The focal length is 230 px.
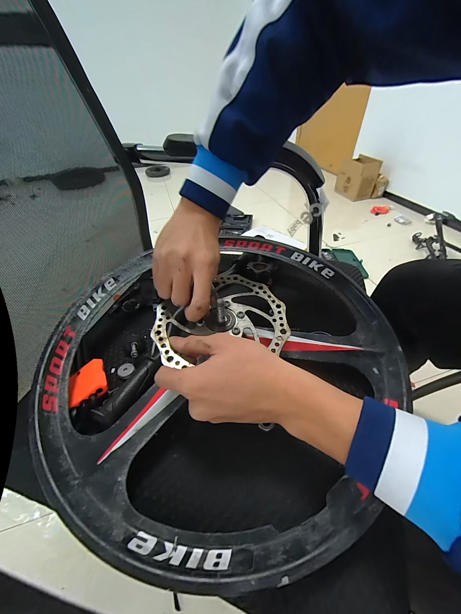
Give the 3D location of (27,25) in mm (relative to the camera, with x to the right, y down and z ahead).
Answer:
(-259, -359, 297)

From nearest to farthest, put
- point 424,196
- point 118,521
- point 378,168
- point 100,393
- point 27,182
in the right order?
point 118,521, point 100,393, point 27,182, point 424,196, point 378,168

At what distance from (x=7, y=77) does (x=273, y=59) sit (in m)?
0.36

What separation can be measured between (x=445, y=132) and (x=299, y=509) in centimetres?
176.5

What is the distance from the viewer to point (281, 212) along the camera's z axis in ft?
5.88

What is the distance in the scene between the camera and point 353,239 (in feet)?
4.56

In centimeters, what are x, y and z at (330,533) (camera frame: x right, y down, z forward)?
(7.5, 16.9, 17.3)

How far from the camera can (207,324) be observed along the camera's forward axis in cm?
26.7

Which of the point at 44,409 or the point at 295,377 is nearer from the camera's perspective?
the point at 295,377

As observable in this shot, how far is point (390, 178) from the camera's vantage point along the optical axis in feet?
5.49

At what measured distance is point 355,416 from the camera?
0.513 feet

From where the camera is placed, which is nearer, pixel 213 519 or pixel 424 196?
pixel 213 519

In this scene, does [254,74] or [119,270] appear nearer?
[254,74]

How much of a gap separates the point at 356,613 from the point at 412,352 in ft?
1.08

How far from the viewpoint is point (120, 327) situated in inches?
14.65

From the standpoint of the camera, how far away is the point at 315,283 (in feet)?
1.33

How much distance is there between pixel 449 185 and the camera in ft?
4.32

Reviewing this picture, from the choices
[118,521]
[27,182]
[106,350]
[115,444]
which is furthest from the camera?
[27,182]

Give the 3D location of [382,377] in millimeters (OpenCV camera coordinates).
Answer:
(167, 78, 257)

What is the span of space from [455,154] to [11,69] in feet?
5.83

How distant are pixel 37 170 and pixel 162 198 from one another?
5.876 ft

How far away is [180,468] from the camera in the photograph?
0.23 meters

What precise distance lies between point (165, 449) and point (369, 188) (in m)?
2.13
